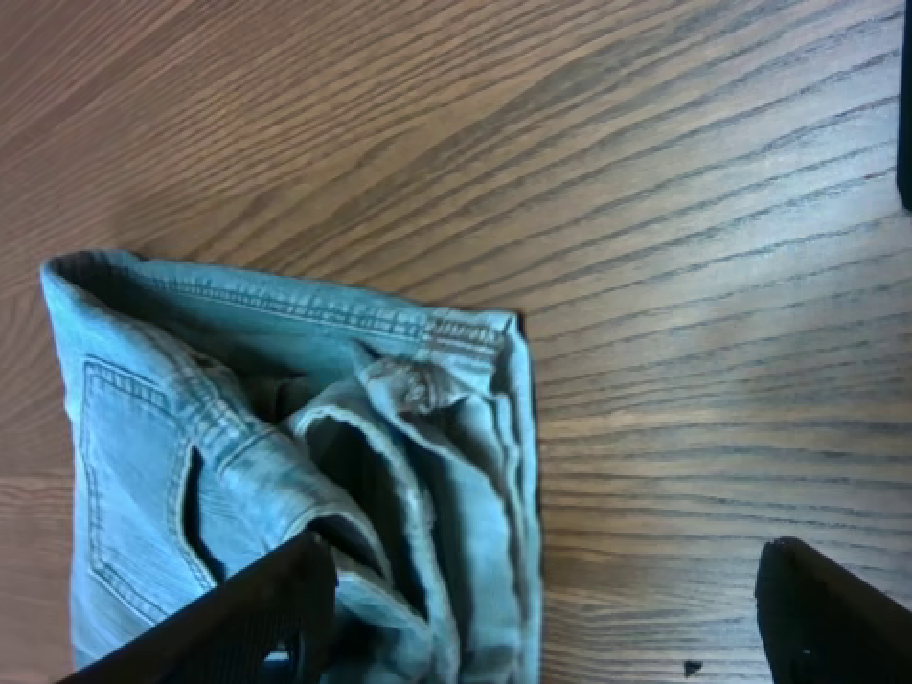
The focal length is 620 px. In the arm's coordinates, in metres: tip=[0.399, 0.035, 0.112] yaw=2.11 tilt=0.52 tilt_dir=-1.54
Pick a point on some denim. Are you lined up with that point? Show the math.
Denim: at (271, 391)
Where the gripper would land: (713, 391)
Error right in the picture ≈ -0.183 m
Error up in the picture ≈ -0.019 m
Picture right, in the arm's axes = (cos(yaw), sin(yaw)) = (cos(2.11), sin(2.11)) = (-0.513, 0.858)
Picture up, in the arm's axes = (-sin(yaw), cos(yaw)) = (-0.858, -0.513)
Move = error right · picture right + error up · picture up = -0.183 · (-0.513, 0.858) + (-0.019) · (-0.858, -0.513) = (0.110, -0.147) m
Goal = tip + move = (0.399, 0.035) + (0.110, -0.147) = (0.509, -0.112) m
Distance to move = √(0.110² + (-0.147)²) = 0.184 m
Lined up (within 0.02 m)? 0.184 ≥ 0.02, so no
